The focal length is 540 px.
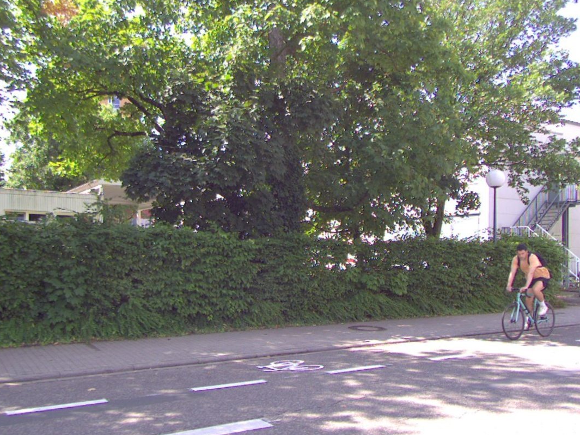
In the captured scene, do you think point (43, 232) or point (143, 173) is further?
point (143, 173)

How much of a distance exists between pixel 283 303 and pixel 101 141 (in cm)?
821

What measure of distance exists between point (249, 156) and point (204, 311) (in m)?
3.08

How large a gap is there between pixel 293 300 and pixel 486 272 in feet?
22.2

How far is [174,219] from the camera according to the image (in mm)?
11963

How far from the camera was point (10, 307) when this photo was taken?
8367 millimetres

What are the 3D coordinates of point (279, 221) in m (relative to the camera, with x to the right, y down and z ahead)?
(-0.31, 0.11, 14.13)

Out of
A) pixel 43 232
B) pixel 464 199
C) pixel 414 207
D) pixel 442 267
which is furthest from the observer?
pixel 464 199

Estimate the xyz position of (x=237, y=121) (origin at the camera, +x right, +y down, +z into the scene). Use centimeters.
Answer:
(-104, -178, 1035)

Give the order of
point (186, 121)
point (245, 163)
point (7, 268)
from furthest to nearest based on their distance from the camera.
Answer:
point (186, 121) > point (245, 163) > point (7, 268)

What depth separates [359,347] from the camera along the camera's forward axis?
889 centimetres

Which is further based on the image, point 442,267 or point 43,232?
point 442,267

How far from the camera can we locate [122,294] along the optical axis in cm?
1000

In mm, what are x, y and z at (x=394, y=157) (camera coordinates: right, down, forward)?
(2159, -1203, 11775)

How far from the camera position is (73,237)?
28.8ft

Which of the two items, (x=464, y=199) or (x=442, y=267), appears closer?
(x=442, y=267)

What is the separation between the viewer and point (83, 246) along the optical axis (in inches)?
355

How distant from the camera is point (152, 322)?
9633 millimetres

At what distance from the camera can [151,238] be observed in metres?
9.70

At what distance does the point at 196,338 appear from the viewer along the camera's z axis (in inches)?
353

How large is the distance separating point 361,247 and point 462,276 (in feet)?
11.8

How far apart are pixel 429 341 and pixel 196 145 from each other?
613 centimetres

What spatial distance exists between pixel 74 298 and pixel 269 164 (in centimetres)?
466
